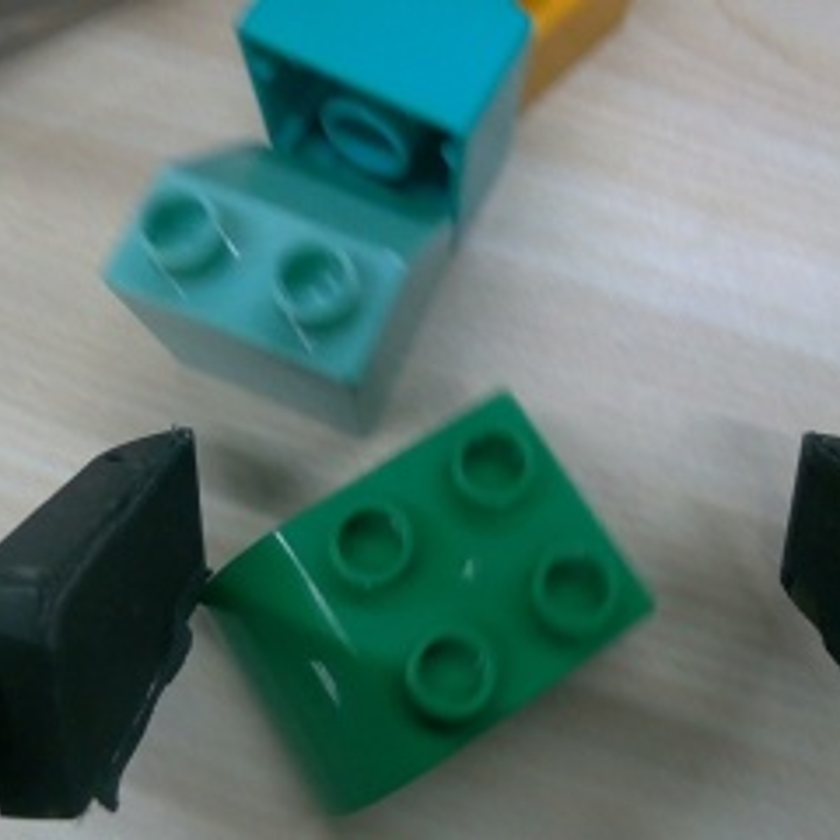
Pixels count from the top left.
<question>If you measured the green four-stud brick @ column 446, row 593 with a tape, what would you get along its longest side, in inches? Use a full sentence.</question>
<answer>Measured end to end, the green four-stud brick @ column 446, row 593 is approximately 1.6 inches.</answer>
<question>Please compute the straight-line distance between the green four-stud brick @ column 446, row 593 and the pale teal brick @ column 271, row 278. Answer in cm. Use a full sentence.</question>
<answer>From the green four-stud brick @ column 446, row 593 to the pale teal brick @ column 271, row 278 it is 3.9 centimetres.</answer>
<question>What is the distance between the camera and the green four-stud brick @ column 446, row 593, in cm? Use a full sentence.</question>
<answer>The green four-stud brick @ column 446, row 593 appears at a camera distance of 8.2 centimetres.</answer>
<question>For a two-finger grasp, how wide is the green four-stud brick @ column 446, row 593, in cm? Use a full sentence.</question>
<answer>The green four-stud brick @ column 446, row 593 has a width of 2.9 centimetres.</answer>
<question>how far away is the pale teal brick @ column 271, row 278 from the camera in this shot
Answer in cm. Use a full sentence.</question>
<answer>The distance between the lens and the pale teal brick @ column 271, row 278 is 8.1 centimetres.</answer>
